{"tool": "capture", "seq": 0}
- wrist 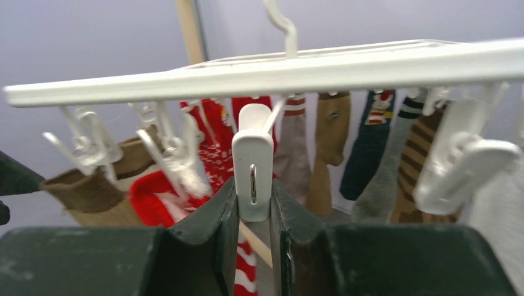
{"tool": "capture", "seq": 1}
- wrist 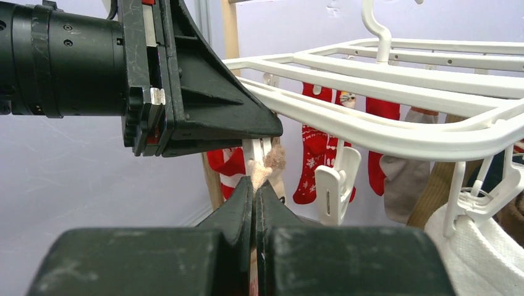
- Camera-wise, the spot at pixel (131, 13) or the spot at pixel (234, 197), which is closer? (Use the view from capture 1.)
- It looks like the spot at pixel (234, 197) is nearer.
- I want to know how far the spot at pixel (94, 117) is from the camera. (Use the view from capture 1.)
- 0.559 m.
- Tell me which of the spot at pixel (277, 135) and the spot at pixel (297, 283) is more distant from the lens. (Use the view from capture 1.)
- The spot at pixel (277, 135), it's more distant.
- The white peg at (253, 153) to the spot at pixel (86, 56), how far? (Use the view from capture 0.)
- Roughly 0.661 m in a straight line.
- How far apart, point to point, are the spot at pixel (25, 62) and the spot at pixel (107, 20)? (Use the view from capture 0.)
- They're about 0.188 m apart.
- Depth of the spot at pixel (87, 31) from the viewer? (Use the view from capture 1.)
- It's about 0.136 m away.
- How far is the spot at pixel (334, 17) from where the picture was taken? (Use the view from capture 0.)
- Looks like 0.540 m.
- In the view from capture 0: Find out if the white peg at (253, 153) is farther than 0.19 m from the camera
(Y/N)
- N
